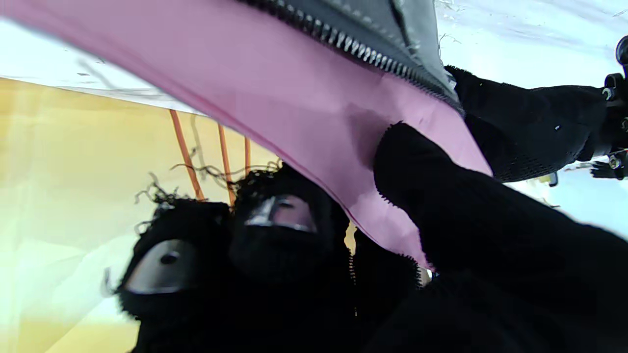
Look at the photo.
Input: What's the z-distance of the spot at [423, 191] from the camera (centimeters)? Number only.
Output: 7.5
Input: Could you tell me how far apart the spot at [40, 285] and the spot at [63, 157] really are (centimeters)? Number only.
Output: 15.9
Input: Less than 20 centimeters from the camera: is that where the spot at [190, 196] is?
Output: nope
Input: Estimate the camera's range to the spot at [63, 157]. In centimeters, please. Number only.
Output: 34.8
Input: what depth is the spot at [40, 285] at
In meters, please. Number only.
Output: 0.295
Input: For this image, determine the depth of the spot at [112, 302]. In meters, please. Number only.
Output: 0.336
